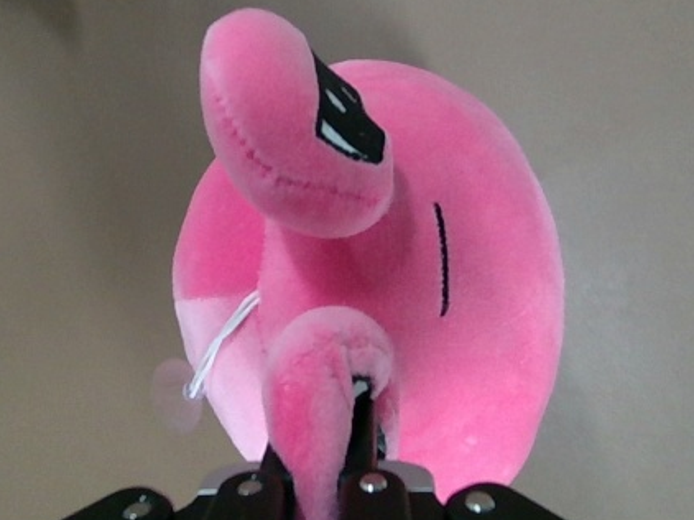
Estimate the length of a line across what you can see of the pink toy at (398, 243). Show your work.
Actual size: about 12.4 cm
Opposite edges: (187, 343), (535, 179)
Size in the image = sqrt((535 - 187)^2 + (343 - 179)^2) = 385 px
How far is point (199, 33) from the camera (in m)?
0.501
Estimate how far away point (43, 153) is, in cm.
52.3
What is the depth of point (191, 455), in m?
0.504
